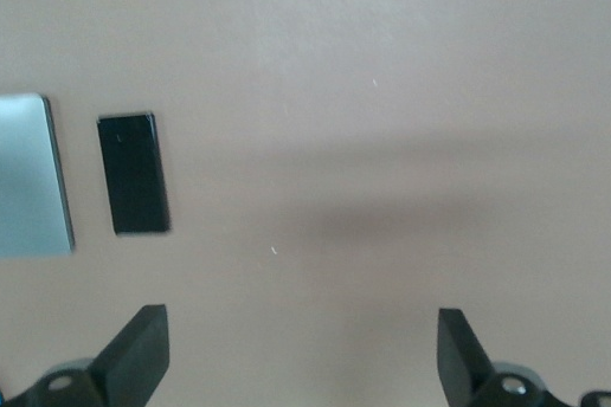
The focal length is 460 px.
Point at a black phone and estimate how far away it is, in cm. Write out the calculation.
Position in the image: (128, 139)
Opposite edges: (125, 114), (142, 233)
Apparent size = √((142 − 125)² + (233 − 114)²) = 120 px
Real size ≈ 15.3 cm
Depth = focal length × real size ÷ apparent size = 460 × 15.3 ÷ 120 = 58.6 cm
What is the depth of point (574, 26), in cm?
52.6
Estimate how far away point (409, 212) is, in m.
0.577
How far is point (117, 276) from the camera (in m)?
0.612
